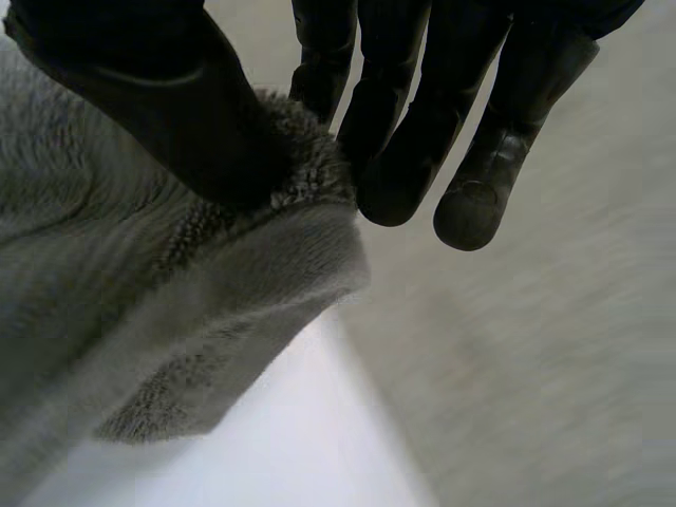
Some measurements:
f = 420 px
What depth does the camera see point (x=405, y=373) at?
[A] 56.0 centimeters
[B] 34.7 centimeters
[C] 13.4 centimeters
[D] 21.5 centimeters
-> [A]
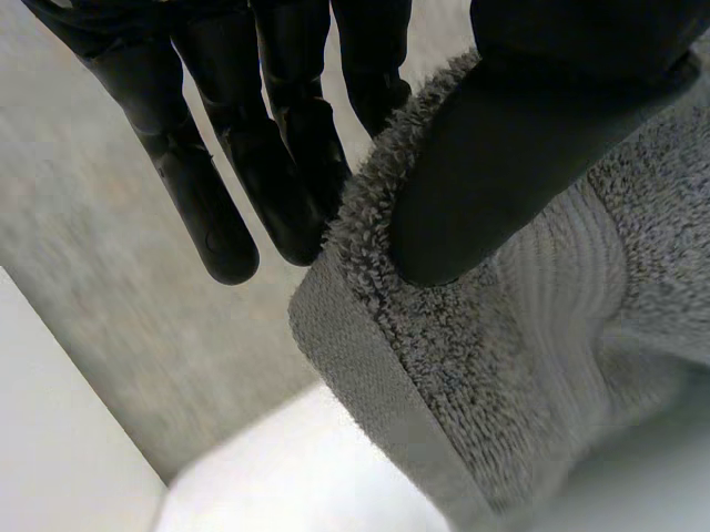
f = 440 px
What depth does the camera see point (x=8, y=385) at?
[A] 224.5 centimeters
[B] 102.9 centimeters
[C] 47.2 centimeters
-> [C]
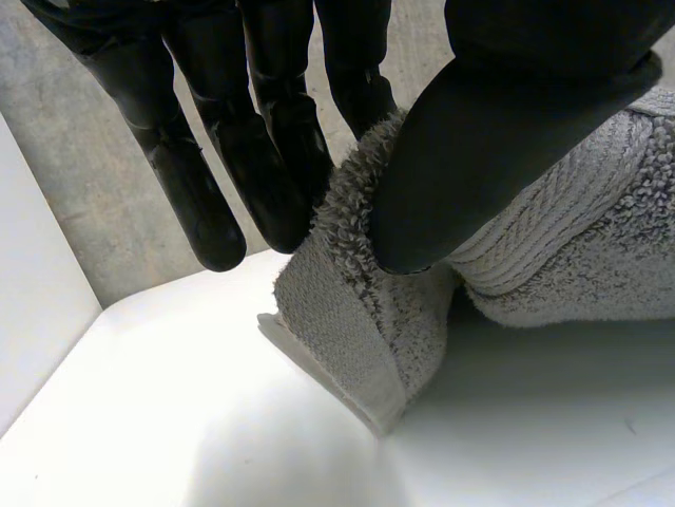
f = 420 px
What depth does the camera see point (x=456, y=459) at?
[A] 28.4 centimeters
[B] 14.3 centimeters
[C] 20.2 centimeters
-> [C]
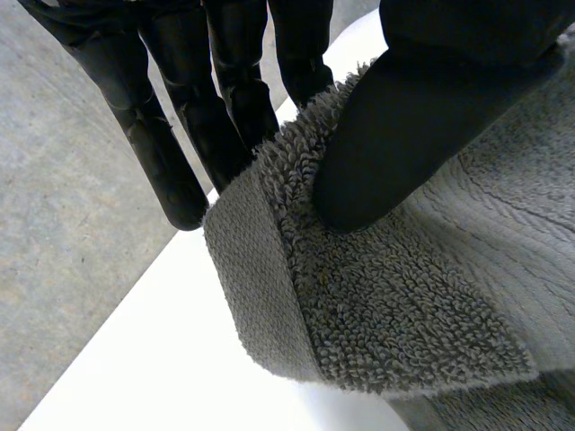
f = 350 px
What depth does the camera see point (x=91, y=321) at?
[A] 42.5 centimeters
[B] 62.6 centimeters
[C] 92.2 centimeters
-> [B]
